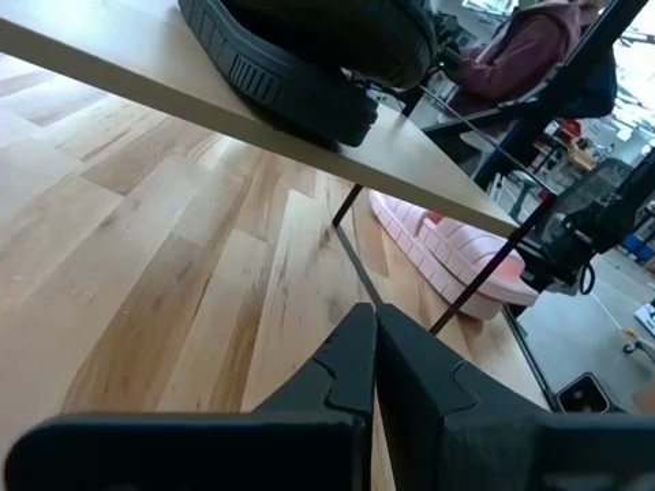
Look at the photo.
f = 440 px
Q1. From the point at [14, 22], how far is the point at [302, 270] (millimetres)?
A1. About 292 millimeters.

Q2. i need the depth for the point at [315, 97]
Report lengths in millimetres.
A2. About 203 millimeters.

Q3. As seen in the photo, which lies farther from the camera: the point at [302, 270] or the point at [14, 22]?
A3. The point at [302, 270].

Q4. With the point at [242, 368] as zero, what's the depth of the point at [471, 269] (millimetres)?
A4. About 184 millimeters.

